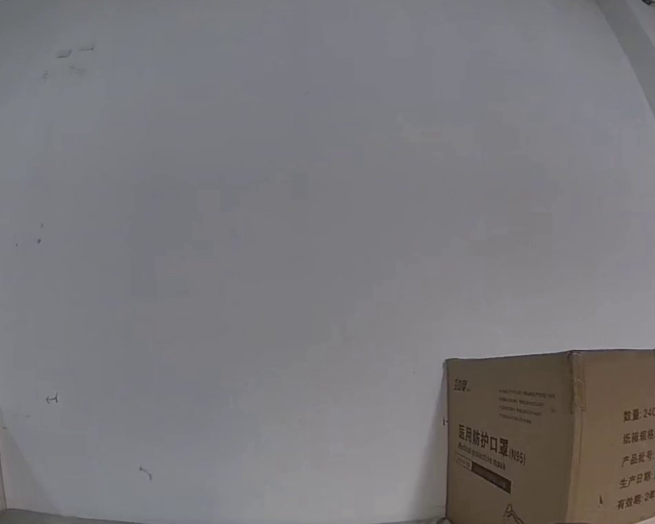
What is the distance between the camera and pixel (347, 368)? Give it in millimeters. Digits only. 1116
i need the depth for pixel (233, 7)
Give it in millimeters. Digits only. 1502
Determine the distance from pixel (233, 7) to pixel (437, 362). Give it in millimeters. Digits only. 1647
hey which is further back, pixel (366, 419) or pixel (251, 120) pixel (251, 120)
Along the viewing direction, how far away is pixel (259, 159)? Give it in millimeters. Digits only. 1281
Tell me the distance from the viewpoint to pixel (43, 430). Give it in millimeters. Digits only. 974
Depth to pixel (437, 362), please. Give it in millimeters. Digits only. 1141
